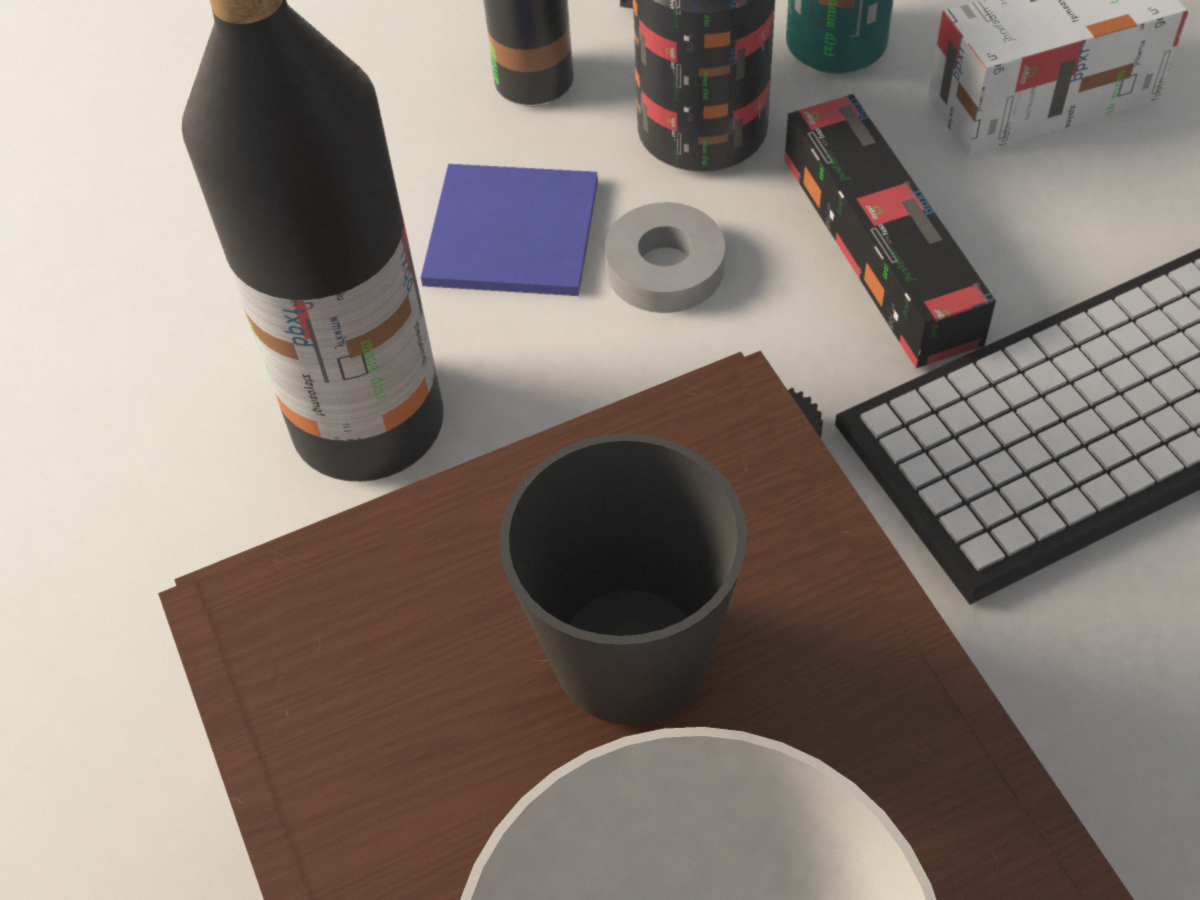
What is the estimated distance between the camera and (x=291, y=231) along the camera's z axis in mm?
699

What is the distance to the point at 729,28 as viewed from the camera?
889 mm

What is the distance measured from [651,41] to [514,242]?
0.473 ft

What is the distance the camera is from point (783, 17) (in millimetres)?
1068

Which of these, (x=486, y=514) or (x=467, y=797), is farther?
(x=486, y=514)

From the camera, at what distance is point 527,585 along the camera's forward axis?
0.519 metres

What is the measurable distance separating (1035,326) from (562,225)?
28.7 cm

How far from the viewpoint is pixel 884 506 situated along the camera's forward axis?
840 mm

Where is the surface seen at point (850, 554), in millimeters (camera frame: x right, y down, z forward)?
(94, 39, 587)

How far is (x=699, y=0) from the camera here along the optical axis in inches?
34.52

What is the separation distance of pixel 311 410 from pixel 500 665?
11.37 inches

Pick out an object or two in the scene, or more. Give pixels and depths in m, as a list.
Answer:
- box [888, 231]: 0.897 m

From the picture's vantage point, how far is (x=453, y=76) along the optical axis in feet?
3.441

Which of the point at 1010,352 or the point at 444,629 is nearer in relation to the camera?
the point at 444,629

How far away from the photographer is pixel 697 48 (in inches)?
35.39

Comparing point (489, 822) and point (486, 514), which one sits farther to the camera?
point (486, 514)

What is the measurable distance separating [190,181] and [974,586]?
55.5 centimetres

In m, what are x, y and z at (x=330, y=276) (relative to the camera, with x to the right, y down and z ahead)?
(-0.126, -0.081, 0.727)
